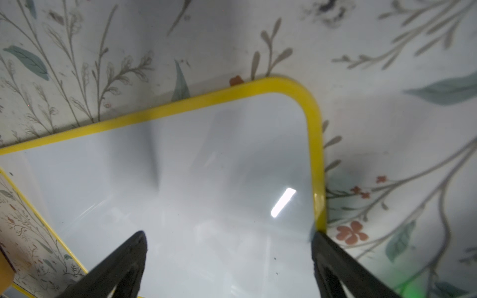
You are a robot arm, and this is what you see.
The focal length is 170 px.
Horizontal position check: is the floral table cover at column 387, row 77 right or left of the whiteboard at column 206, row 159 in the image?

right

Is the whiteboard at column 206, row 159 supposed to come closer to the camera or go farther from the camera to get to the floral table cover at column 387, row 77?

closer

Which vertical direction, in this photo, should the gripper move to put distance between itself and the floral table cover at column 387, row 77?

down

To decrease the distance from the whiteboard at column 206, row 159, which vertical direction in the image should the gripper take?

up

